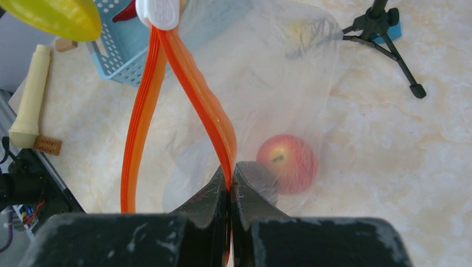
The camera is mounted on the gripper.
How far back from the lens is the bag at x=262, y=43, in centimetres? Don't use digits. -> Forty-one centimetres.
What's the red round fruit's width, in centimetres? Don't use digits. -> Nine centimetres.
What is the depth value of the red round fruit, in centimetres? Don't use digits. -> Thirty-seven centimetres.
